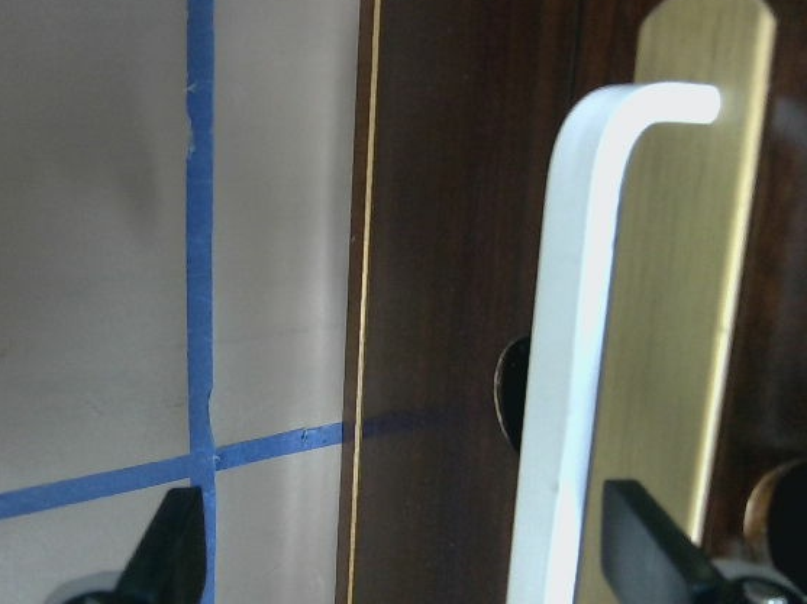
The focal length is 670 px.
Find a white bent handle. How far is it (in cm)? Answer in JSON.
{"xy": [599, 133], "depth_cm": 12.5}
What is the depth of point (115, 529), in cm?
25.9
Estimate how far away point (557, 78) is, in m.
0.181
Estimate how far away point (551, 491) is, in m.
0.139
